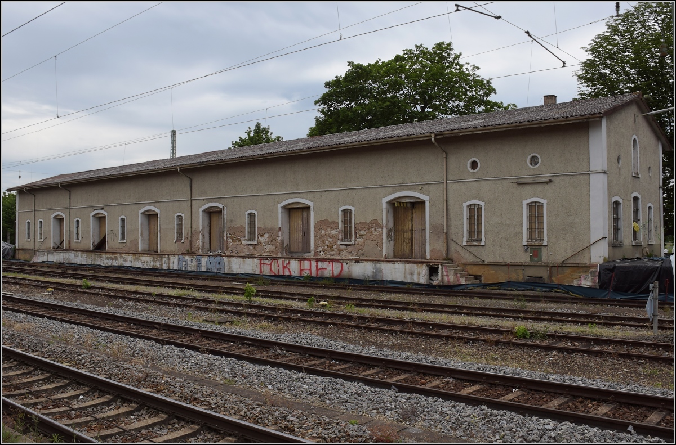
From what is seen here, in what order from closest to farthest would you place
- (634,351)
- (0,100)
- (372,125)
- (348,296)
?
(0,100), (634,351), (348,296), (372,125)

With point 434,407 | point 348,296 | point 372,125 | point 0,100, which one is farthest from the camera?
point 372,125

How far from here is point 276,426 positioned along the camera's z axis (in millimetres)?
5551

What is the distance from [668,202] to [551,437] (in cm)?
2714

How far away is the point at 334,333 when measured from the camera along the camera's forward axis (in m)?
10.7

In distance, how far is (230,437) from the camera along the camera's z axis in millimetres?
5297

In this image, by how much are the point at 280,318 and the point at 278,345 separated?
9.92 feet

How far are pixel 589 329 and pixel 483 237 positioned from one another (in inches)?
315

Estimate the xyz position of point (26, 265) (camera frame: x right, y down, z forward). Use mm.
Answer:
(-18505, 2545, 32688)

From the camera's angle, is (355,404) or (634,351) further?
(634,351)

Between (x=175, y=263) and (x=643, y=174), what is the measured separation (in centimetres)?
2092

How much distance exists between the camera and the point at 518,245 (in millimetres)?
17766

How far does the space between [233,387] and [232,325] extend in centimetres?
464

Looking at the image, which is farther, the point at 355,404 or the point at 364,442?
the point at 355,404

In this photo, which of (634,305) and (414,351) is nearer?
(414,351)

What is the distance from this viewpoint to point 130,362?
27.1 ft

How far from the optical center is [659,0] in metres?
26.5

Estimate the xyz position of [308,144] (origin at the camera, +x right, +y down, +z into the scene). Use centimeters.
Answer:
(-129, -348, 2441)

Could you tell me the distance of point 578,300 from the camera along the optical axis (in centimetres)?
1469

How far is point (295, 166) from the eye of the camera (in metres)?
23.8

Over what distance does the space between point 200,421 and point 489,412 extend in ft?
9.94

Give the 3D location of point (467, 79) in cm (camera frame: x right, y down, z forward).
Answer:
(900, -991, 3809)

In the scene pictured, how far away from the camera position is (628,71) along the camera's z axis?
2689cm
